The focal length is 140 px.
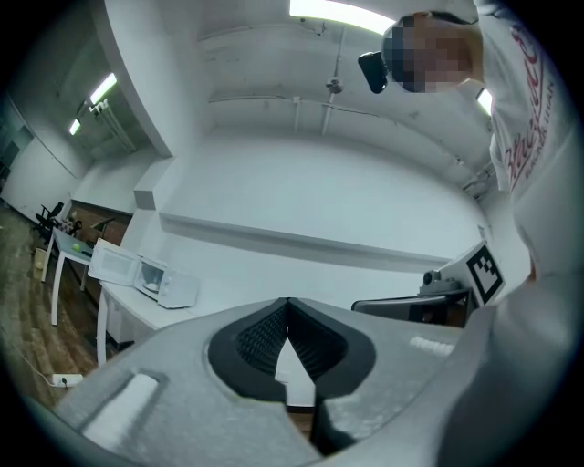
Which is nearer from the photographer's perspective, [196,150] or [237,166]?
[237,166]

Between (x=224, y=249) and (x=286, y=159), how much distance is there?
1.144 meters

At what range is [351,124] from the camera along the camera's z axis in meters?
1.488

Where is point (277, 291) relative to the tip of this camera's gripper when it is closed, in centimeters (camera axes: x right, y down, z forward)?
(-9.7, 41.8, 91.5)

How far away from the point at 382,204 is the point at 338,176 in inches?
21.17

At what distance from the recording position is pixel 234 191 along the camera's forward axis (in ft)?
4.000

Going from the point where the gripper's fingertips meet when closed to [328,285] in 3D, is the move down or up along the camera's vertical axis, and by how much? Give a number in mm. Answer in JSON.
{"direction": "down", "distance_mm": 384}

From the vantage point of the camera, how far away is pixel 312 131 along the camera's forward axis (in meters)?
1.722

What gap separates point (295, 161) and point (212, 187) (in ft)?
2.989

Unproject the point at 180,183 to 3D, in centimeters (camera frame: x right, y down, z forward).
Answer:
(-122.1, -53.4, 126.3)

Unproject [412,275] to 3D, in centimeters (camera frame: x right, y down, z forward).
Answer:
(124.6, 44.2, 107.9)

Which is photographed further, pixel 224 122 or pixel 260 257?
pixel 224 122

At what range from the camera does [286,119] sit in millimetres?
1610

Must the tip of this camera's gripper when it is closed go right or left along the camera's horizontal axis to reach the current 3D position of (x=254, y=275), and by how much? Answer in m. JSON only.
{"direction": "left", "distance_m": 0.293}

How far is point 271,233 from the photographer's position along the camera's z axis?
1.106 meters

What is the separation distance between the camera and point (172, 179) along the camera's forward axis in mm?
1219

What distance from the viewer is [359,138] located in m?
1.638

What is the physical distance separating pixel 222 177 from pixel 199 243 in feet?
2.297

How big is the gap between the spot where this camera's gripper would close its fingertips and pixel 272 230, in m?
0.968

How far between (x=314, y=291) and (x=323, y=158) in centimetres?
141.4

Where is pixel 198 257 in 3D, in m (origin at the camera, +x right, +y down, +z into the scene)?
(-0.821, 0.239, 1.106)

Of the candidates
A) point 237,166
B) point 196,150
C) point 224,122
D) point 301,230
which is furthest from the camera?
point 224,122

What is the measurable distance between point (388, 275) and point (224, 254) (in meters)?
1.504

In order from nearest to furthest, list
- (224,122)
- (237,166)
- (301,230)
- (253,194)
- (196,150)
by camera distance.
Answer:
(301,230)
(253,194)
(237,166)
(196,150)
(224,122)

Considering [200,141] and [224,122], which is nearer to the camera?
[200,141]

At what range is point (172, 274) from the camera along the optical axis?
0.687 m

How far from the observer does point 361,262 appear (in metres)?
1.136
